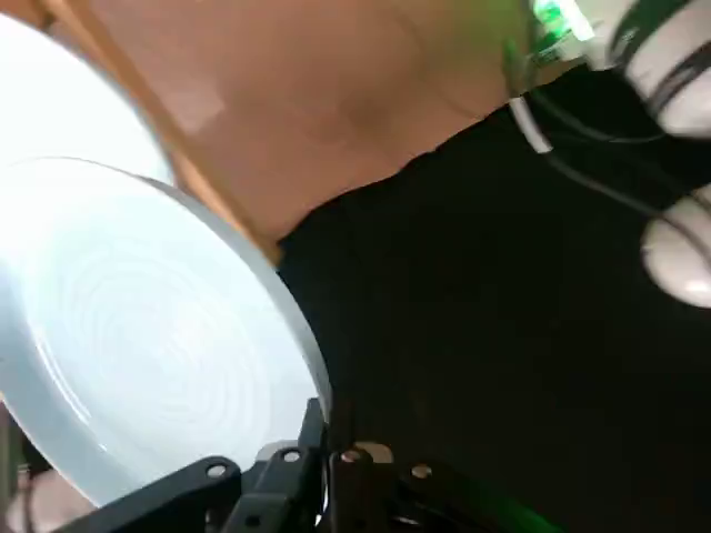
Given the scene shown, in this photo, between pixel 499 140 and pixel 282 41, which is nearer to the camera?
pixel 282 41

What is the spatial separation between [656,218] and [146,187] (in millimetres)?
429

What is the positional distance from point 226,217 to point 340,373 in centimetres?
52.5

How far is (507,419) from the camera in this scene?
66.5 cm

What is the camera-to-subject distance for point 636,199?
65.3 cm

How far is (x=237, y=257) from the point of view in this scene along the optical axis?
0.426 feet

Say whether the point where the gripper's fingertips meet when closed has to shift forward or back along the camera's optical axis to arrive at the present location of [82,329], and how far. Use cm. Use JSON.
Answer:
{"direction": "forward", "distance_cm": 2.2}

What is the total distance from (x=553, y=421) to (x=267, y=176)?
57.5cm

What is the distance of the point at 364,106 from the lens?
599 millimetres

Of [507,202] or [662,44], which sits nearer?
[662,44]

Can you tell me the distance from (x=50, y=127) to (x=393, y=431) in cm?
63.9

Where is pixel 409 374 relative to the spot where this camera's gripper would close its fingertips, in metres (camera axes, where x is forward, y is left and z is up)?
(0.568, -0.097, -0.124)

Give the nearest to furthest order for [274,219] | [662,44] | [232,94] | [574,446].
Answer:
[662,44]
[232,94]
[574,446]
[274,219]

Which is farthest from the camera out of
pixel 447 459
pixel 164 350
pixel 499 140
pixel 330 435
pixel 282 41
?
pixel 499 140

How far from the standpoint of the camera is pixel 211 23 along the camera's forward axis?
0.419 metres

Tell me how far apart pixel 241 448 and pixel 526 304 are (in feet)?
1.965

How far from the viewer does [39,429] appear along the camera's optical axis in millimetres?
193

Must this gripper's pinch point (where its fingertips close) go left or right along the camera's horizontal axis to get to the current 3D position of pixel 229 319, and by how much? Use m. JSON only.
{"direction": "left", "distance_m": 0.036}

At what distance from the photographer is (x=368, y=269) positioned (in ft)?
2.556

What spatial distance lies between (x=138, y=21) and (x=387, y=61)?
11.02 inches

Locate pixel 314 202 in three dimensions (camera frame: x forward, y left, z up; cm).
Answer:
(79.1, 7.7, 12.1)

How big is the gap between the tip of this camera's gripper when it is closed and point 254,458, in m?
0.041

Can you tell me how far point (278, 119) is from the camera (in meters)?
0.567

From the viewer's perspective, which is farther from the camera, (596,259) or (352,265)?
(352,265)

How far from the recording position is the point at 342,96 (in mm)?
567

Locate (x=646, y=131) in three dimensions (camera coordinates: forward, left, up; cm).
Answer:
(42.4, -28.7, 13.6)

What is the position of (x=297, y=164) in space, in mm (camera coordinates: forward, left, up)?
(671, 93, 162)
